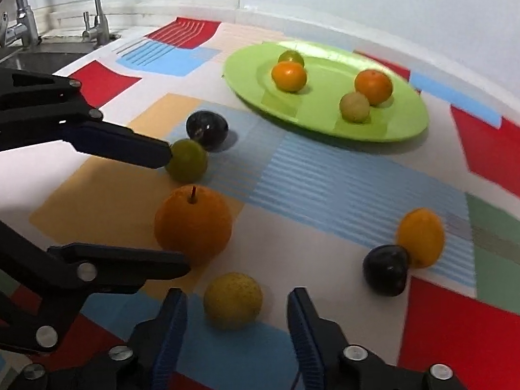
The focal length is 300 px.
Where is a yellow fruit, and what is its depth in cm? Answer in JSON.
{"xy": [232, 300], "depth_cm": 12.3}
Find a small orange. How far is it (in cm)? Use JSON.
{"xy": [420, 236], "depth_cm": 14.5}
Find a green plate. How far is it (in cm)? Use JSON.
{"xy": [403, 122], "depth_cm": 23.9}
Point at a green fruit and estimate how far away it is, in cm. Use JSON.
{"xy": [187, 161], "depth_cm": 18.2}
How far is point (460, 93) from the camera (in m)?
0.310
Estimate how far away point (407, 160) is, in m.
0.226
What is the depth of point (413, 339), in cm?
13.1
